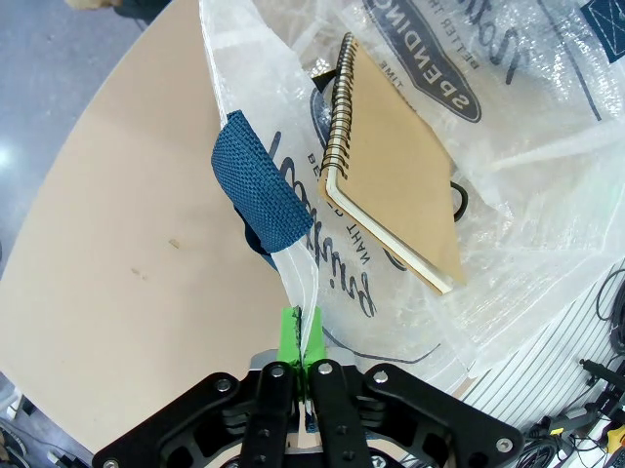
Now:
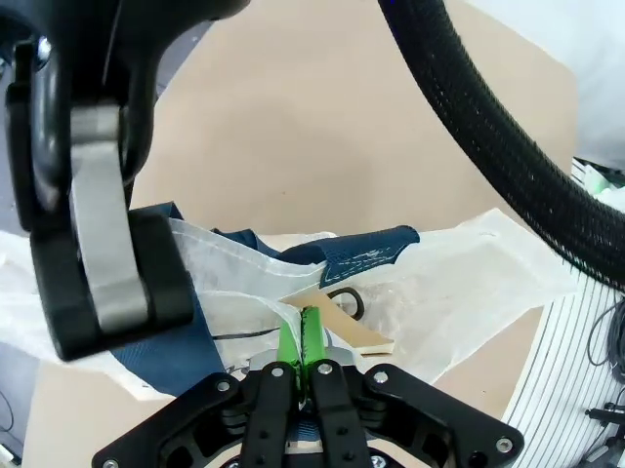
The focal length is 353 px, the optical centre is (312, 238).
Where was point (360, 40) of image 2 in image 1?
out of view
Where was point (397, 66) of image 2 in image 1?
out of view
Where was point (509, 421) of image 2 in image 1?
[514, 338]
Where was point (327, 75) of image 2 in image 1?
out of view
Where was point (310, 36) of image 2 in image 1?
out of view
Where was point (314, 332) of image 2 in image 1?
moved
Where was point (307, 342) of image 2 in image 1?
moved
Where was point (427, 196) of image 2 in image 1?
hidden
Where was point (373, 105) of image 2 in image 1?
out of view
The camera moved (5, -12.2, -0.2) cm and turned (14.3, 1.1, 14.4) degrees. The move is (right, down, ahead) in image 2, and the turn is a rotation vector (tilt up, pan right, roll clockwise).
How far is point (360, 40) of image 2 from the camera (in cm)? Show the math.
In image 1: out of view, so can't triangulate
Depth ≈ 45.3 cm
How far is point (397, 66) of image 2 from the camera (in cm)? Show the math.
In image 1: out of view, so can't triangulate
Depth ≈ 45.1 cm
